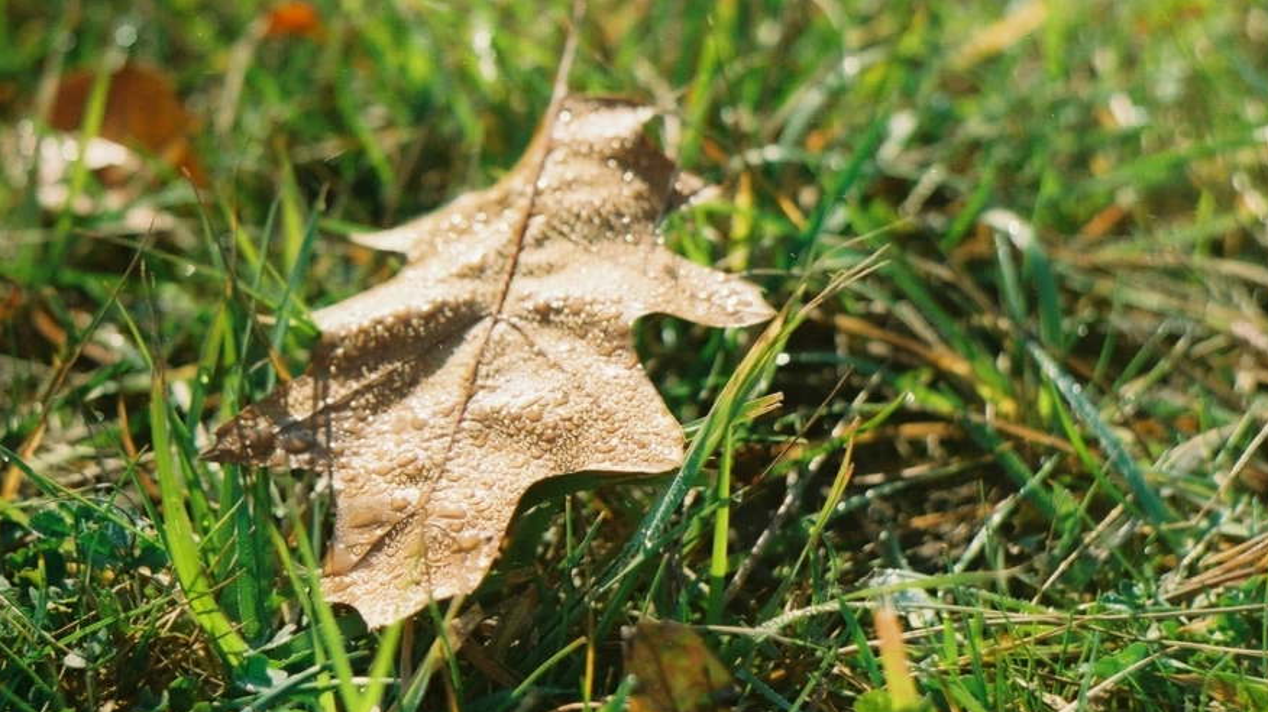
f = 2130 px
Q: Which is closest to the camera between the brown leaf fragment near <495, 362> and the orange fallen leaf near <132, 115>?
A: brown leaf fragment
